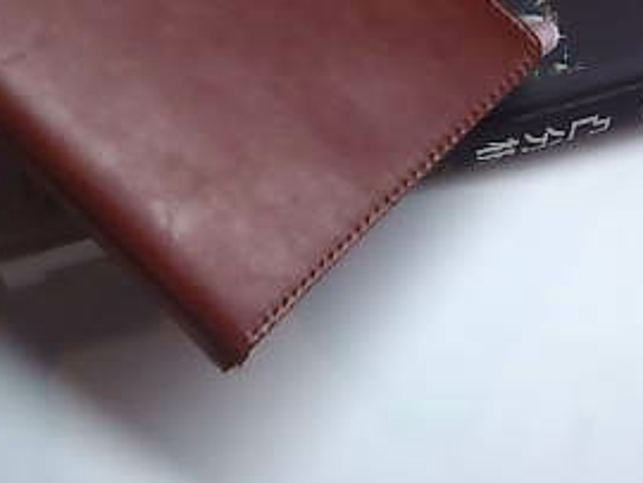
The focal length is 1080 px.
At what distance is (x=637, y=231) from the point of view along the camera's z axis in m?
0.381

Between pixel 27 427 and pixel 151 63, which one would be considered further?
pixel 27 427

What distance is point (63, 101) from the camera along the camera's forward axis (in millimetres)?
291

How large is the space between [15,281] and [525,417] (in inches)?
6.94

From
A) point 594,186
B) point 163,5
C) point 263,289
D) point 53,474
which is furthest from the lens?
point 594,186

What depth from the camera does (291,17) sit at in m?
0.323

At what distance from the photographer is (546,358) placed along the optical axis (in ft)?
1.189

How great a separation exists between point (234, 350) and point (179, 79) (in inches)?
3.11

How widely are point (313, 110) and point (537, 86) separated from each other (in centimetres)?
9.7

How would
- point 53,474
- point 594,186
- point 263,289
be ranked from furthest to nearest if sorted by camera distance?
point 594,186, point 53,474, point 263,289

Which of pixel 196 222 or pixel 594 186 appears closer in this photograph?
pixel 196 222

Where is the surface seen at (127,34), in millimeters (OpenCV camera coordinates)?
(-55, -59, 305)

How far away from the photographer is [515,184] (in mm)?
388

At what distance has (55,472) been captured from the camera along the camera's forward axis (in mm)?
345

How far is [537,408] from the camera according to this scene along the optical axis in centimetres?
35.6

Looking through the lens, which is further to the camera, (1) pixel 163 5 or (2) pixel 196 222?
(1) pixel 163 5

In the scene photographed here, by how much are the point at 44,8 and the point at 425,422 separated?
0.572ft

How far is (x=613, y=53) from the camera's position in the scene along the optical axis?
380 mm

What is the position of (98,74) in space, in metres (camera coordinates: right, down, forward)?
(-0.062, -0.046, 0.298)

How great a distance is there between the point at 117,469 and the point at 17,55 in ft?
0.452

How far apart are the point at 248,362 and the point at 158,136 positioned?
9.8cm

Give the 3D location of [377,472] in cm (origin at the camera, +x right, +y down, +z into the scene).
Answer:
(1.8, 7.3, 34.6)

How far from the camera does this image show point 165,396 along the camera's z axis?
0.356 meters
